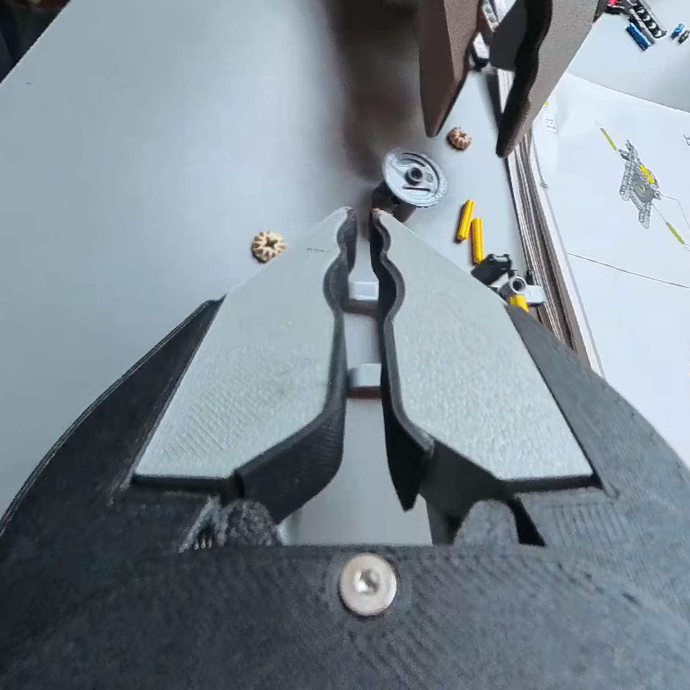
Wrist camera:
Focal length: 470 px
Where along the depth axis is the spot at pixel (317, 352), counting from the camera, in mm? 86 mm
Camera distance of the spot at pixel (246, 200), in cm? 18.3 cm
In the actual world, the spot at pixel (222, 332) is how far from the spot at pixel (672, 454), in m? 0.075 m
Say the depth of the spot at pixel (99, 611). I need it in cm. 5.5 cm
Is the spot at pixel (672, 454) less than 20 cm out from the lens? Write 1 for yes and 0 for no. 1
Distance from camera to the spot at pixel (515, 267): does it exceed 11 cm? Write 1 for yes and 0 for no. 1
